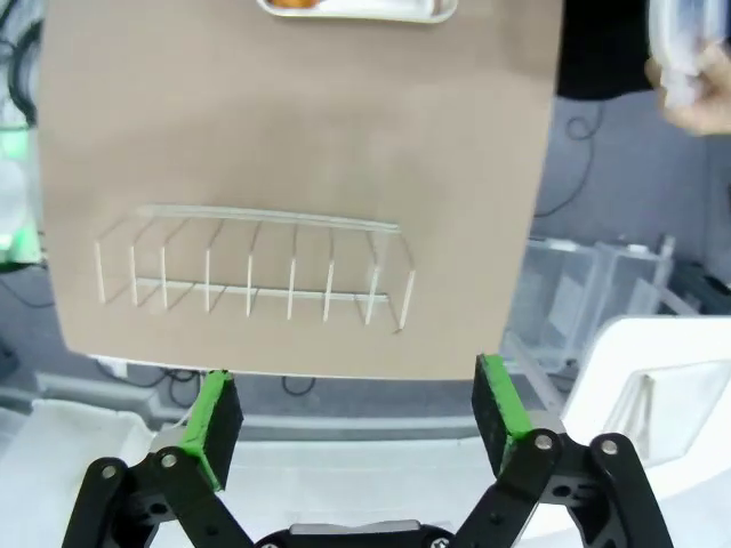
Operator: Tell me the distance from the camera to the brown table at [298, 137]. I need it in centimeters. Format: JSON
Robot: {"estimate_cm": 40.4}
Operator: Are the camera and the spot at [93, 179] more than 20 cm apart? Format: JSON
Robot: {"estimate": true}
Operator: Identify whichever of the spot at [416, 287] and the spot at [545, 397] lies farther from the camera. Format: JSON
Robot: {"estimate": "spot at [545, 397]"}
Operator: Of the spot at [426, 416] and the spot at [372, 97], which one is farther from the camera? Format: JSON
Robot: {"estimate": "spot at [426, 416]"}
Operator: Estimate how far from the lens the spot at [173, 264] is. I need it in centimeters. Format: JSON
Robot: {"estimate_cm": 43.9}
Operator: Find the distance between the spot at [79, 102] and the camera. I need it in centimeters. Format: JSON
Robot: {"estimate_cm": 35.1}
